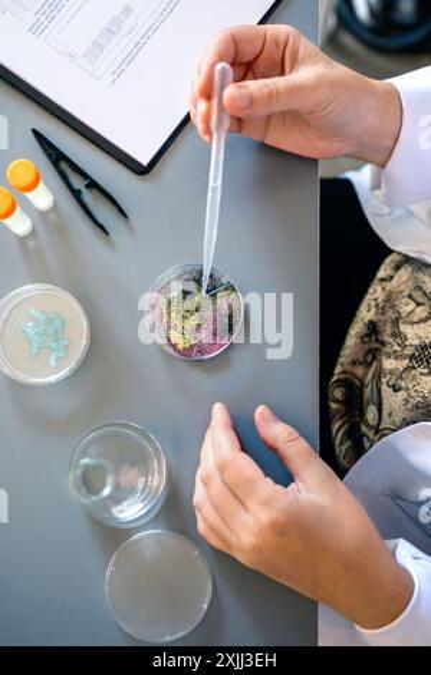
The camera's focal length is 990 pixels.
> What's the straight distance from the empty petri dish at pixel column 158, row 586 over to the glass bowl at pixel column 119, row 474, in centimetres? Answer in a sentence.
The estimated distance from the glass bowl at pixel column 119, row 474 to the empty petri dish at pixel column 158, row 586 is 7.6 cm.
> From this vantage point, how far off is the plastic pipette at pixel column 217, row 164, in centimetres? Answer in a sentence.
The plastic pipette at pixel column 217, row 164 appears at a camera distance of 60.2 cm.
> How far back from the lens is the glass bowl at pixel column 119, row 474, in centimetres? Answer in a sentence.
Along the camera's viewing axis, the glass bowl at pixel column 119, row 474 is 64.4 cm out.
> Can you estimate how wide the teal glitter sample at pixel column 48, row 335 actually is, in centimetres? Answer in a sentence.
The width across the teal glitter sample at pixel column 48, row 335 works out to 2.5 cm.
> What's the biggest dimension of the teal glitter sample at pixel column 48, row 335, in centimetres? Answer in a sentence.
The longest side of the teal glitter sample at pixel column 48, row 335 is approximately 3.7 cm.
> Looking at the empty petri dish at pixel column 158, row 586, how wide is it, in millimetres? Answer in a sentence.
From the image, the width of the empty petri dish at pixel column 158, row 586 is estimated at 71 mm.
